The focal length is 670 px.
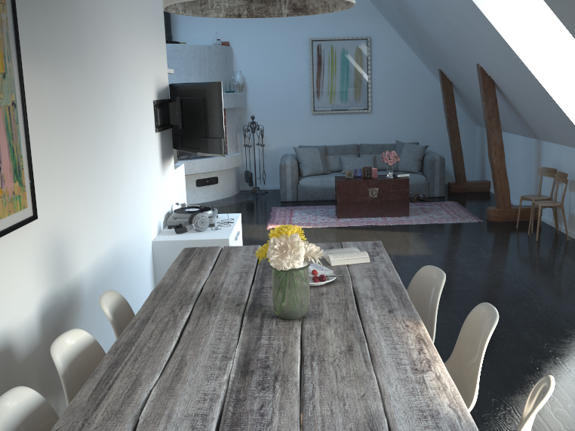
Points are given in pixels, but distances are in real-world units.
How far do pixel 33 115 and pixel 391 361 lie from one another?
196 cm

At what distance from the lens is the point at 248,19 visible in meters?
10.6

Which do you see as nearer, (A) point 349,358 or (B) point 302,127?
(A) point 349,358

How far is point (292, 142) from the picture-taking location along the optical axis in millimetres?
10957

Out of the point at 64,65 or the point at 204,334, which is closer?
the point at 204,334

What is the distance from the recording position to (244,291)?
2.96 meters

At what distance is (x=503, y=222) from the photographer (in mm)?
7893

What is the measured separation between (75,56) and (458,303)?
3226 millimetres

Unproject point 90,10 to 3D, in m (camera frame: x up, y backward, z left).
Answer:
(1.20, -3.94, 1.14)

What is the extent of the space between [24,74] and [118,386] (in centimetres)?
160

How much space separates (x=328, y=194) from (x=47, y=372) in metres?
6.97

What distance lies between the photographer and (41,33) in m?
3.18

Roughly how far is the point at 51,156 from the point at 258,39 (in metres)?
7.84

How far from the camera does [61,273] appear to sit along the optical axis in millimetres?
3340

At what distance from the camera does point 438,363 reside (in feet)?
6.97

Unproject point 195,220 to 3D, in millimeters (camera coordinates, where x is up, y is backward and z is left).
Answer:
(-40, -5500, 747)

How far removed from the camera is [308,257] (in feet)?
8.31

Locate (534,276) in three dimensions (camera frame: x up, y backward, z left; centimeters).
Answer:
(-52, -570, -213)

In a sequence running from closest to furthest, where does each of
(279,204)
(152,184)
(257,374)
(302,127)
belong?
(257,374)
(152,184)
(279,204)
(302,127)

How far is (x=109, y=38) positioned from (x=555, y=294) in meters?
3.78

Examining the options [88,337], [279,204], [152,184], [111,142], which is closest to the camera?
[88,337]

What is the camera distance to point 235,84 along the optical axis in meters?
10.5

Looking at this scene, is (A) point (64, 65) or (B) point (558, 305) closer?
(A) point (64, 65)
